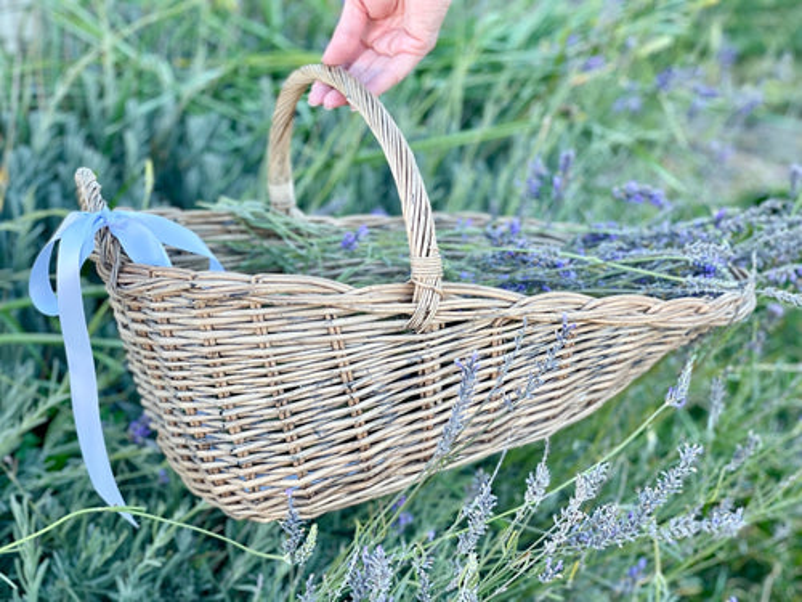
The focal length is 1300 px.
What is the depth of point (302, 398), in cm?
99.4
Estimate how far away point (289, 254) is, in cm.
118.1
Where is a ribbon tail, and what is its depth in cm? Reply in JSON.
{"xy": [82, 362], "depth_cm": 99.8}
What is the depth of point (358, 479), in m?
1.030
